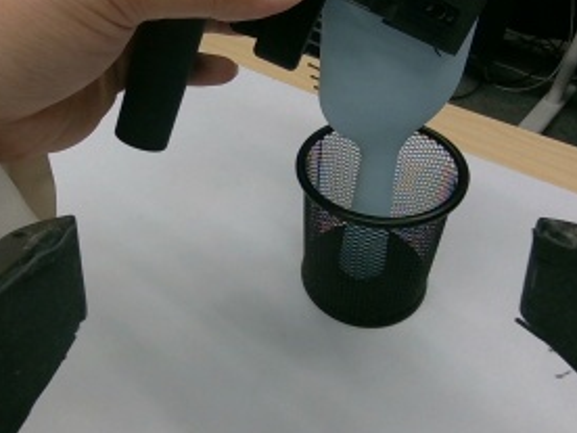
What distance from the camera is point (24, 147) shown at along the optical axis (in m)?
0.159

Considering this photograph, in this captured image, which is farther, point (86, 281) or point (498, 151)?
point (498, 151)

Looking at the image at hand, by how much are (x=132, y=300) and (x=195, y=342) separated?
0.182 feet

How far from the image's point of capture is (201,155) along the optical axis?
0.408 meters

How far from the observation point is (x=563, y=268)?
8.1 cm

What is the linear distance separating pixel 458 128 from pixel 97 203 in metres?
0.355

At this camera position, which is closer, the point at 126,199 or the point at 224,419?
the point at 224,419

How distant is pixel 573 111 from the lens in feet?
5.224

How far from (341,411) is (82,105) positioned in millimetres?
202

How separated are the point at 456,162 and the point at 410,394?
131 mm

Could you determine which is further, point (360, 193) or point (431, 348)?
point (431, 348)

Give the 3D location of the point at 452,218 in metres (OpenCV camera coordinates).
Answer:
(0.124, 0.001, 0.353)

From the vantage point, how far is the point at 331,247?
9.86 inches

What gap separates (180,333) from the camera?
284mm

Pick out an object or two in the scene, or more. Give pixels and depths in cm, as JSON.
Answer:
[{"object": "cup", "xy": [383, 235], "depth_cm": 22.6}]

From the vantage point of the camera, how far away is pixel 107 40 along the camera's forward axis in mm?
134

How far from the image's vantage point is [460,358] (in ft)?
0.903

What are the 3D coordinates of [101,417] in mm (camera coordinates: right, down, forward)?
(-104, 111, 248)
